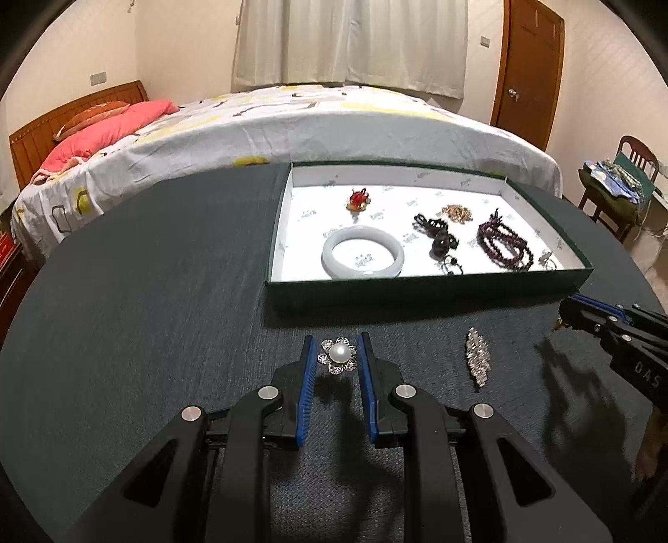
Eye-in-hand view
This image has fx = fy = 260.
The depth of the pearl brooch at (337, 355) is 0.118 meters.
Taking the surface at (429, 294) as the reference, the surface at (343, 201) is farther away by 0.119 meters.
Between the surface at (295, 173) and the worktop at (146, 313), the more distant from the lens is the surface at (295, 173).
From the lens, the box at (422, 288) is about 0.161 meters away.
